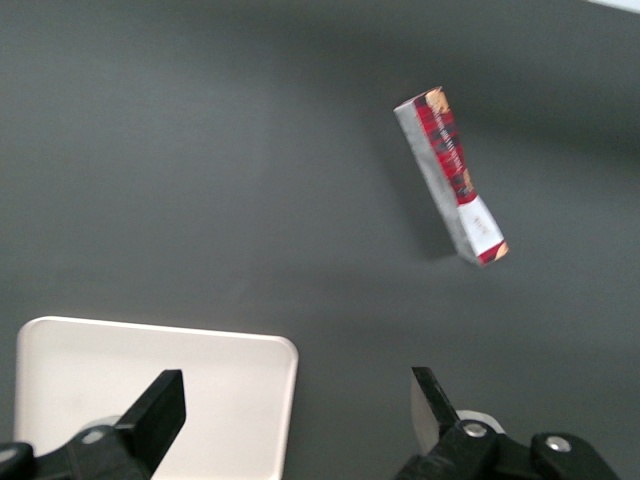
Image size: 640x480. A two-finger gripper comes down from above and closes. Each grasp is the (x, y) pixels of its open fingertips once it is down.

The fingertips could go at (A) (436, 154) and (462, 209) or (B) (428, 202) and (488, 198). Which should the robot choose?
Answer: B

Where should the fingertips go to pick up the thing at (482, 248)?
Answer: [[423, 198], [475, 166]]

